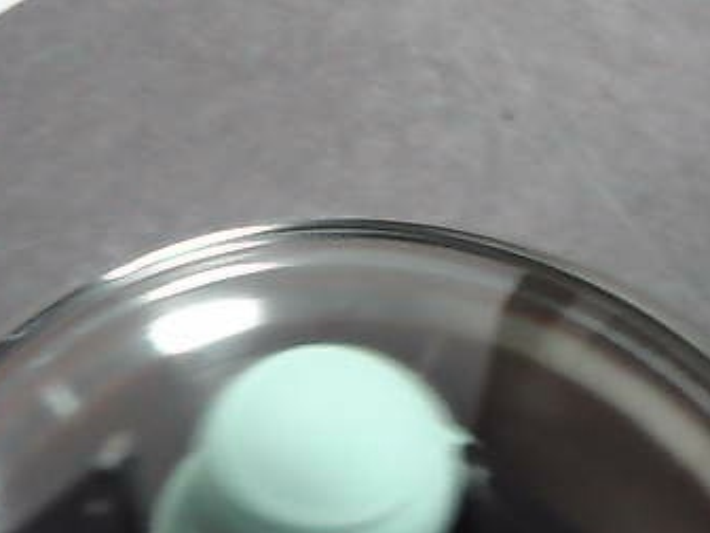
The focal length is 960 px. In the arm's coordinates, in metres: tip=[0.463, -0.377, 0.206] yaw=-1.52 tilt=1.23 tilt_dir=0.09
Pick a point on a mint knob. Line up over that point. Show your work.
Mint knob: pixel (322, 481)
Going straight down, the gripper lands at: (292, 444)
Error right in the image: about 0.007 m
Error up in the image: about -0.022 m
Image right, in the arm's axes = (cos(yaw), sin(yaw)) = (cos(-1.52), sin(-1.52)) = (0.051, -0.999)
Image up, in the arm's axes = (-sin(yaw), cos(yaw)) = (0.999, 0.051)
Move = error right * image right + error up * image up = 0.007 * (0.051, -0.999) + (-0.022) * (0.999, 0.051) = (-0.022, -0.008) m
New position = tip + move = (0.463, -0.377) + (-0.022, -0.008) = (0.441, -0.385) m
Distance to move = sqrt((-0.022)^2 + (-0.008)^2) = 0.023 m
Lined up before moving (within 0.02 m)? 0.023 >= 0.02, so no
